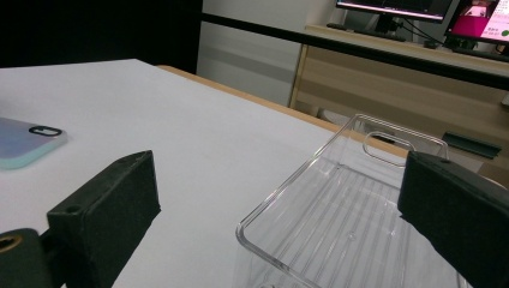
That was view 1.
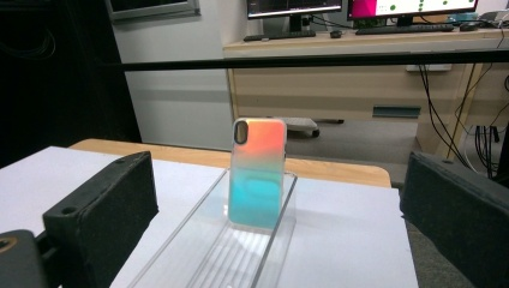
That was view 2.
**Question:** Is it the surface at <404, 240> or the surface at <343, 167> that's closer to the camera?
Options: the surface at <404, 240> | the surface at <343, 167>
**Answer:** the surface at <404, 240>

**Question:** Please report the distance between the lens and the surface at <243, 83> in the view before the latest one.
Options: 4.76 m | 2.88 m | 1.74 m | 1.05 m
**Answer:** 1.74 m

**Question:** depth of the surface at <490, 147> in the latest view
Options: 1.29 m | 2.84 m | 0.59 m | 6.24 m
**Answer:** 1.29 m

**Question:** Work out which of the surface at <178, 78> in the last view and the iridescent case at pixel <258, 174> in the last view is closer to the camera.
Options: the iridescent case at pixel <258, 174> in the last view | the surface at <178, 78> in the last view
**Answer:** the iridescent case at pixel <258, 174> in the last view

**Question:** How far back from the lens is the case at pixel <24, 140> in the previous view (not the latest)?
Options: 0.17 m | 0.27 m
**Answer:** 0.27 m

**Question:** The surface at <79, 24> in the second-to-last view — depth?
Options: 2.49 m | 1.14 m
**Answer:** 1.14 m

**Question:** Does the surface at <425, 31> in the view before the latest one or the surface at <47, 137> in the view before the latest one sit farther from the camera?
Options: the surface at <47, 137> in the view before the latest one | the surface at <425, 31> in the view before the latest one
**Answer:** the surface at <425, 31> in the view before the latest one

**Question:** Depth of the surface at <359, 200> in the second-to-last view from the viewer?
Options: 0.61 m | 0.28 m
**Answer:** 0.28 m

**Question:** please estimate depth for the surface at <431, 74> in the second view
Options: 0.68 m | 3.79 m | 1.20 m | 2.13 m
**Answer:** 1.20 m

